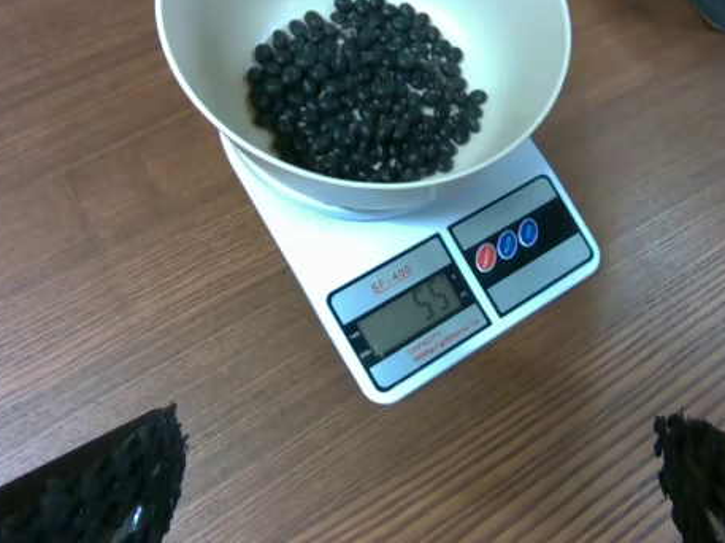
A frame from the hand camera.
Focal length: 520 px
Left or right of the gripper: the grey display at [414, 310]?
Looks like left.
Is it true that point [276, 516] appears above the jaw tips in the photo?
No.
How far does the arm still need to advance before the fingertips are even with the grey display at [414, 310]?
About 15.3 centimeters.
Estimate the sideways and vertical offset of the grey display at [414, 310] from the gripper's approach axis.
Go 1.0 centimeters to the left and 6.6 centimeters down.
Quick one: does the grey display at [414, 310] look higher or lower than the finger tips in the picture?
The grey display at [414, 310] is higher in the picture.
